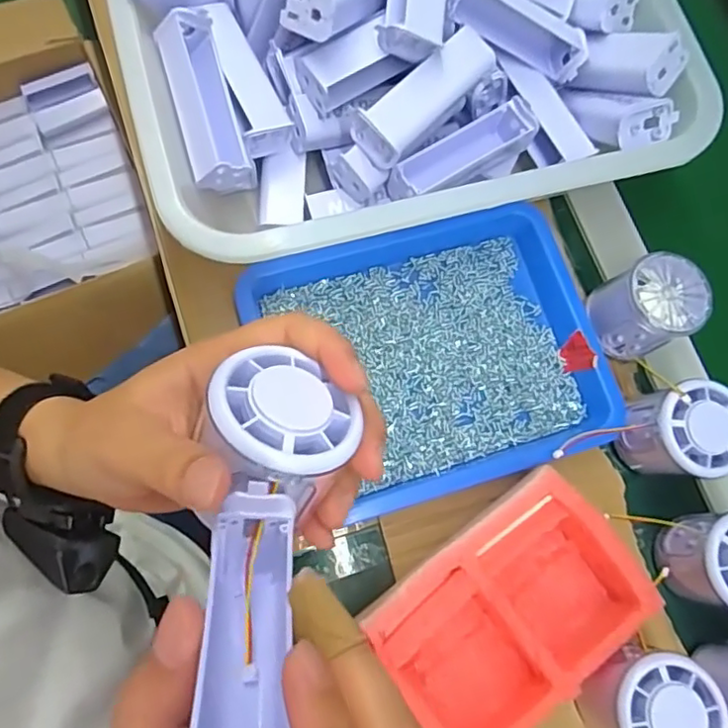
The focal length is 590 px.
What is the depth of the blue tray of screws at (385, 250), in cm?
39.1
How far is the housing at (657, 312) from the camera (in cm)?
39.6
